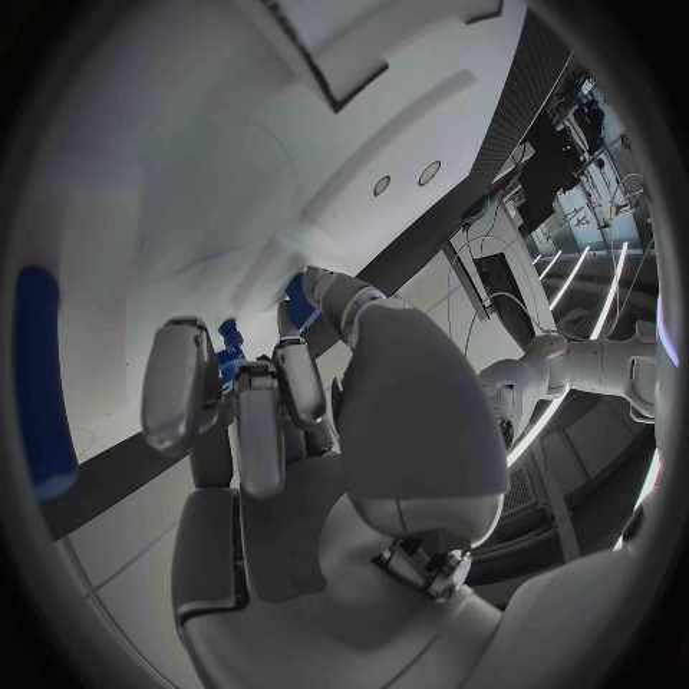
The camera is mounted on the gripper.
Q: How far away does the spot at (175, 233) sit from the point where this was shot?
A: around 5.0 centimetres
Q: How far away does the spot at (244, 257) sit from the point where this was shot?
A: around 9.1 centimetres
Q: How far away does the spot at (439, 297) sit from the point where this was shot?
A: around 123.3 centimetres
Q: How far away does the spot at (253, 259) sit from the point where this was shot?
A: around 9.6 centimetres
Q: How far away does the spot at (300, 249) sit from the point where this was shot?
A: around 11.9 centimetres
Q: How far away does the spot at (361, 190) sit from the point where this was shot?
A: around 9.6 centimetres
